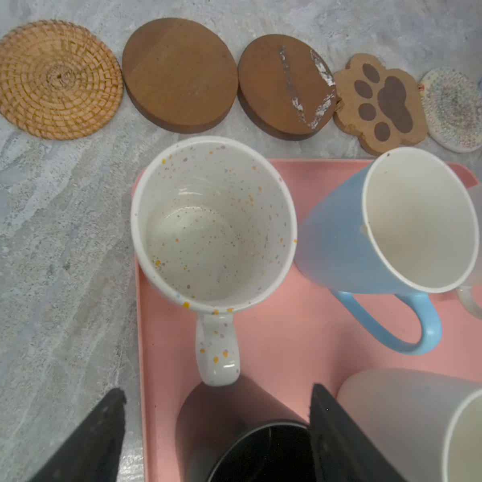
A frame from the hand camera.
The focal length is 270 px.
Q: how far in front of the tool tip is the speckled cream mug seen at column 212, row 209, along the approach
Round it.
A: Around 15cm forward.
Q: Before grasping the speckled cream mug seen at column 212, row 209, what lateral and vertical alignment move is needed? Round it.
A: Just 0cm to the left and 1cm up.
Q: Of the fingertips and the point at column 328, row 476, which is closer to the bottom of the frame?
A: The point at column 328, row 476 is nearer the bottom of the frame than the fingertips.
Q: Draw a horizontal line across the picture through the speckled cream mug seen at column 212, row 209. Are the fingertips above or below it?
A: In the picture, the fingertips are below the speckled cream mug seen at column 212, row 209.
